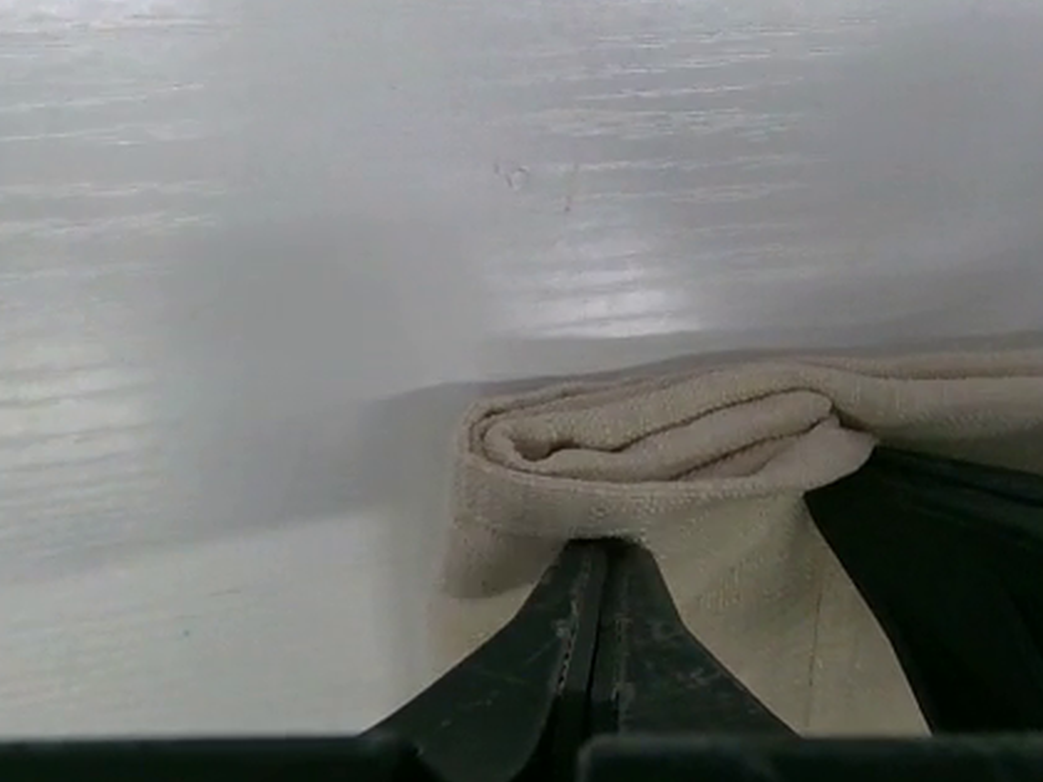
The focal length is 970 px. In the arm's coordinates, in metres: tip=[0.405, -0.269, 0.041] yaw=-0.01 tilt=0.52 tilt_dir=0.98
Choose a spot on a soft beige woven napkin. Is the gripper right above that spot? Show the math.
Soft beige woven napkin: at (699, 462)
Going straight down, the gripper lands at: (575, 493)
Error right in the image ≈ 0.018 m
Error up in the image ≈ 0.008 m
Image right, in the arm's axes = (cos(yaw), sin(yaw)) = (cos(-0.01), sin(-0.01)) = (1.000, -0.010)
Image up, in the arm's axes = (-sin(yaw), cos(yaw)) = (0.010, 1.000)
Move = error right × image right + error up × image up = 0.018 × (1.000, -0.010) + 0.008 × (0.010, 1.000) = (0.018, 0.008) m
Target = tip + move = (0.405, -0.269) + (0.018, 0.008) = (0.423, -0.261) m
Length of the move = √(0.018² + 0.008²) = 0.01970 m
Lined up (within 0.02 m)? 0.01970 < 0.02, so yes
